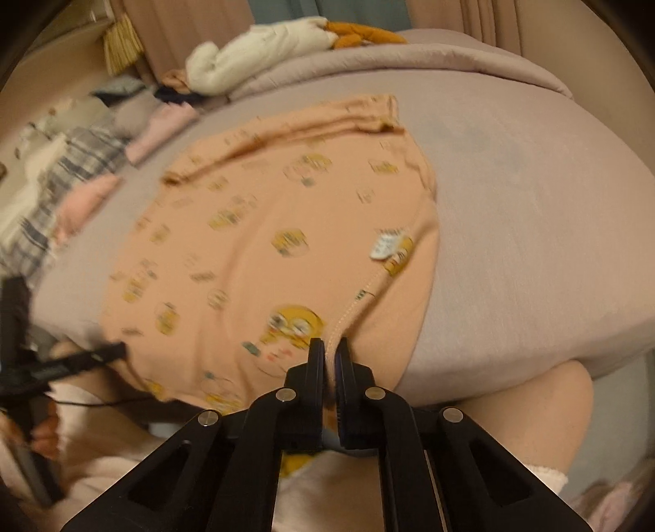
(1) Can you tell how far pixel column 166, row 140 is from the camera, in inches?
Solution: 21 in
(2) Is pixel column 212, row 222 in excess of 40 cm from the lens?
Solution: no
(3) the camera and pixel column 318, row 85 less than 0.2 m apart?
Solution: no
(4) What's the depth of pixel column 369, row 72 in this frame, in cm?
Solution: 49 cm
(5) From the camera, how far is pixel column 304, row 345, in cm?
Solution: 13 cm
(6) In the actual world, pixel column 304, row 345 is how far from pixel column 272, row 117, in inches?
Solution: 16 in
